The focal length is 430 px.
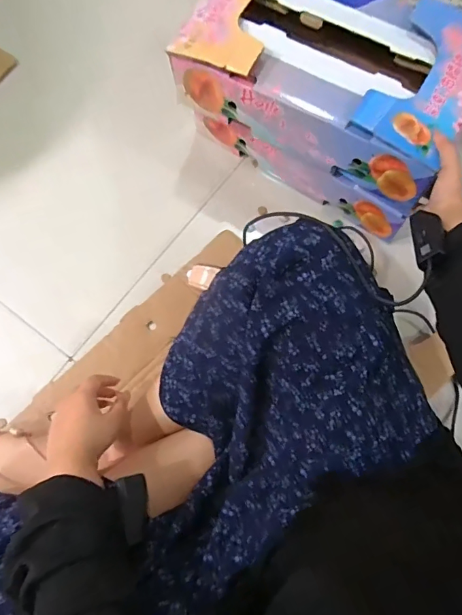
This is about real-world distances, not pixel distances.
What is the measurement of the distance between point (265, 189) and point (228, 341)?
0.365 metres

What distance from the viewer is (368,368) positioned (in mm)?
452

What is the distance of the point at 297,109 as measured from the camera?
582 millimetres

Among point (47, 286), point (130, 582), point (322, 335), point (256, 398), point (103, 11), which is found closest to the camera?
point (130, 582)

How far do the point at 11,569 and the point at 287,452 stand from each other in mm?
290

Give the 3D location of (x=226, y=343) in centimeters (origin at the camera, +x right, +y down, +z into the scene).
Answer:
(-0.5, 4.3, 50.9)

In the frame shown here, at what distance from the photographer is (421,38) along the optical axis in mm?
588

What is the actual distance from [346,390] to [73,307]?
0.499 meters

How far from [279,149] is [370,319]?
1.135 ft

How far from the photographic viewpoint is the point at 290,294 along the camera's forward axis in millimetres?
464

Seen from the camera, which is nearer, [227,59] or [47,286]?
[227,59]

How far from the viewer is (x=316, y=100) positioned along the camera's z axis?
578mm

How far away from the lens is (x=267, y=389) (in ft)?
1.648

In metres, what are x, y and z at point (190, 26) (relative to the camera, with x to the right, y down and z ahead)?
(-0.054, -0.386, 0.615)

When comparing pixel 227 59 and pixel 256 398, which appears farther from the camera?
pixel 227 59

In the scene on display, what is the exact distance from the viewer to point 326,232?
490 millimetres

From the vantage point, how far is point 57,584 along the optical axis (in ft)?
1.211

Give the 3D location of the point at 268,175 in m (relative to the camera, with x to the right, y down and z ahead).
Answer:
(0.067, -0.229, 0.759)

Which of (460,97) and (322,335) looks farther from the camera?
(460,97)

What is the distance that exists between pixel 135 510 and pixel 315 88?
56.2 centimetres

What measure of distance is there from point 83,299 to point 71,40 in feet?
1.685

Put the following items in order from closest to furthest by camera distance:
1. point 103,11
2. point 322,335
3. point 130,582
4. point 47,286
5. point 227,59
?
1. point 130,582
2. point 322,335
3. point 227,59
4. point 47,286
5. point 103,11

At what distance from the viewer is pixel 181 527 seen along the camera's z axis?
473mm
